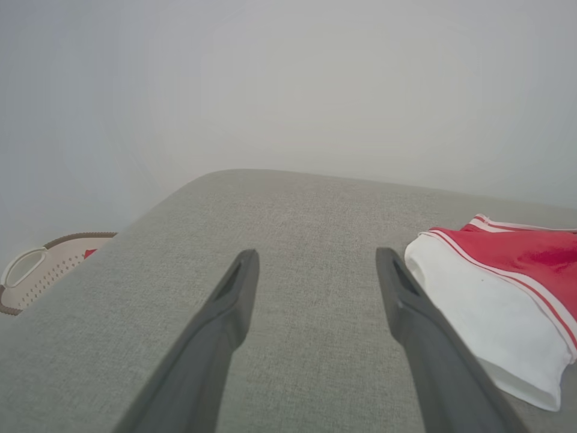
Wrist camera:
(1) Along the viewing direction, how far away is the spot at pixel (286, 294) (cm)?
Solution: 26cm
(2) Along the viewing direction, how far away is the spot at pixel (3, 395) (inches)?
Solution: 9in
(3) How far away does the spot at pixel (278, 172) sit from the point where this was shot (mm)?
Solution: 500mm
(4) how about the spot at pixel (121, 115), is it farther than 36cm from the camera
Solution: yep
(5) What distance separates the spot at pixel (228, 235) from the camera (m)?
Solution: 0.34m
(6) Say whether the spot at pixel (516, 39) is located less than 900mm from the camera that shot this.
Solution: yep
